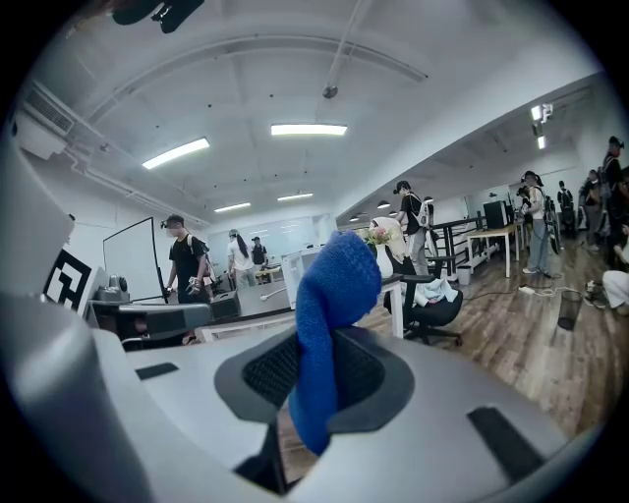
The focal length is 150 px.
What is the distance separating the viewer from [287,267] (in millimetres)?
623

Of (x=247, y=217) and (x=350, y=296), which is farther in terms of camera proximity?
(x=247, y=217)

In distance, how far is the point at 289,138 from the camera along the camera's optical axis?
3057 millimetres

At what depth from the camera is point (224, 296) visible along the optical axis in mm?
748

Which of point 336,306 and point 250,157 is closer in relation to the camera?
point 336,306

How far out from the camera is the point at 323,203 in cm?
585.9

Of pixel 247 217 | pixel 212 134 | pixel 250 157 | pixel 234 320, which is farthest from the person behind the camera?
pixel 247 217

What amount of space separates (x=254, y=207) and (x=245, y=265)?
12.327 ft

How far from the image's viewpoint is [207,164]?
125.10 inches

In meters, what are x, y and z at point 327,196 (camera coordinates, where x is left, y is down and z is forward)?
(-0.428, -2.256, 5.860)

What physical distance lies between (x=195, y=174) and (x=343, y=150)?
444.5cm

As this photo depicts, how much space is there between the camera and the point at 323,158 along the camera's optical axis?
416.2 centimetres

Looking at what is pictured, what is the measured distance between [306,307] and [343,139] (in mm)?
4423

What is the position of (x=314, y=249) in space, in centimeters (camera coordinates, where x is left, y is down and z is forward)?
(2.2, -1.9, 100.0)

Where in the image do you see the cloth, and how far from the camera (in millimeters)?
(330, 325), 92 millimeters

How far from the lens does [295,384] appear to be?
0.082 meters

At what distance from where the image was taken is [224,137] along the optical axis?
2482 mm

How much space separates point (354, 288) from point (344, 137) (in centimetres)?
435.6
